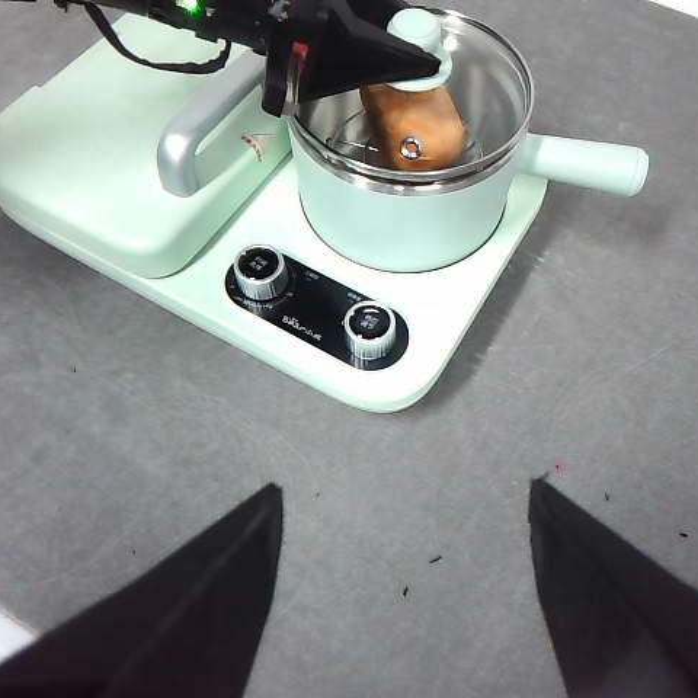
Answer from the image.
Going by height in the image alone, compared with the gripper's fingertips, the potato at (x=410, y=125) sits higher.
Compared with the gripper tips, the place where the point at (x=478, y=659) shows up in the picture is lower.
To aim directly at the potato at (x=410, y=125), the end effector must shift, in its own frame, up.
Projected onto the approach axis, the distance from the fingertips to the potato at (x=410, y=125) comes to 13.0 in.
